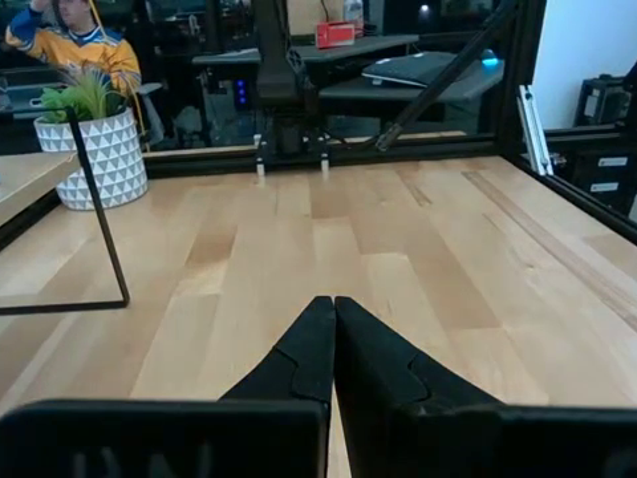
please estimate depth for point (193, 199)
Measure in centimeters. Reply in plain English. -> Point (193, 199) appears at a camera distance of 63.0 cm.
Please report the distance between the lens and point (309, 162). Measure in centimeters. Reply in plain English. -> The camera's distance to point (309, 162) comes out to 72.5 cm.
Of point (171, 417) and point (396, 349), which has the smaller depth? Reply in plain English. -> Between point (171, 417) and point (396, 349), the one that comes first in depth is point (171, 417).
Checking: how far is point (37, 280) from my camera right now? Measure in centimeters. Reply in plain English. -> The range from the camera to point (37, 280) is 43.6 cm.
